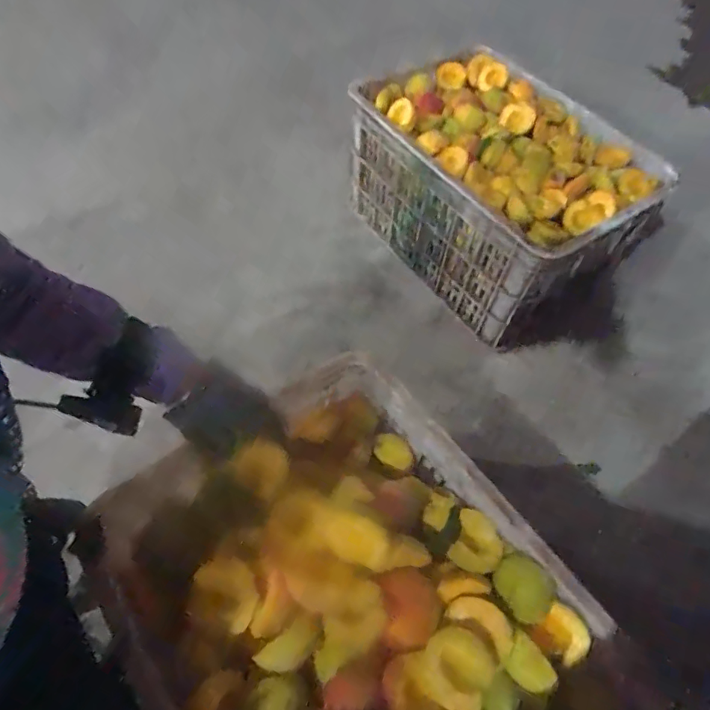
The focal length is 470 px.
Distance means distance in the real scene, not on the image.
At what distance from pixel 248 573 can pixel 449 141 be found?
0.750 meters

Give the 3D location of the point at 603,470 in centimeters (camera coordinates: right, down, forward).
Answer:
(41.1, 19.2, 78.7)

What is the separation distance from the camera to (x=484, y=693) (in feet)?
1.306

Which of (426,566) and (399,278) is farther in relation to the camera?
(399,278)

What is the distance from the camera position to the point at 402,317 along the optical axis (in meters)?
0.977

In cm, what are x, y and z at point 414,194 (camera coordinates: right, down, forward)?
(10.7, -28.9, 85.6)

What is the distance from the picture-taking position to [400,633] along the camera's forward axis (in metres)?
0.431

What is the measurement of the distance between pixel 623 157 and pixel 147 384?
82.6 centimetres

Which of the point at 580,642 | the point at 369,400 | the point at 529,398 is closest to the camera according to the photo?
the point at 580,642

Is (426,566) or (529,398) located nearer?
(426,566)

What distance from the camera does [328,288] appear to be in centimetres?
100.5

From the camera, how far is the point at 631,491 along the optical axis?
2.527 ft

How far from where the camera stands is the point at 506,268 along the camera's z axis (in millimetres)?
785

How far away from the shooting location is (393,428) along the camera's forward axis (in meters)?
0.586

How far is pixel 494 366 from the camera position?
0.881 m

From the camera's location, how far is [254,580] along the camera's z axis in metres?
0.437

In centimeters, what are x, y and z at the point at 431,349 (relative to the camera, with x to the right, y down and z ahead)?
(15.0, -1.1, 93.6)

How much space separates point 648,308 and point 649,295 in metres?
0.031

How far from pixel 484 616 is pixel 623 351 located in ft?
2.238

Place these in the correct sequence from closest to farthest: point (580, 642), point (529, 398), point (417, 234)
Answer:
point (580, 642)
point (529, 398)
point (417, 234)

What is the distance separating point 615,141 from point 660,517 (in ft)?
2.137

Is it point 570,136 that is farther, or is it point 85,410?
point 570,136

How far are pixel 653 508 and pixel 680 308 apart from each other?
513mm
